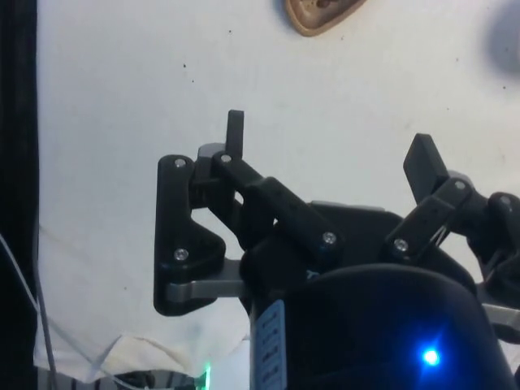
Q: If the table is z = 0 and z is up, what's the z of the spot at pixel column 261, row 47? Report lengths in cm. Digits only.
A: 0.0
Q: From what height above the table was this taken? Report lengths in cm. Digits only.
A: 51.9
